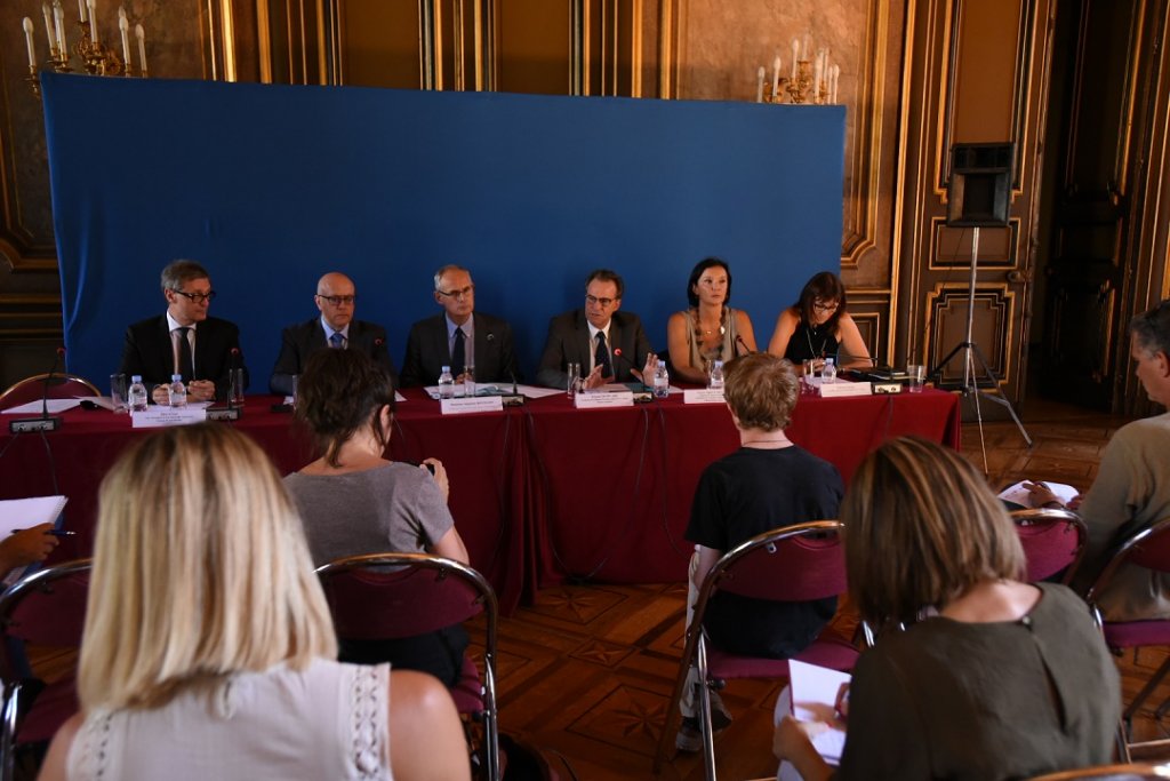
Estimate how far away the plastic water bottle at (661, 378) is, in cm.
307.8
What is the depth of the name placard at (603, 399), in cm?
293.4
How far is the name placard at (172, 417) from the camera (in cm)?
264.1
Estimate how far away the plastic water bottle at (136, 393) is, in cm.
271.3
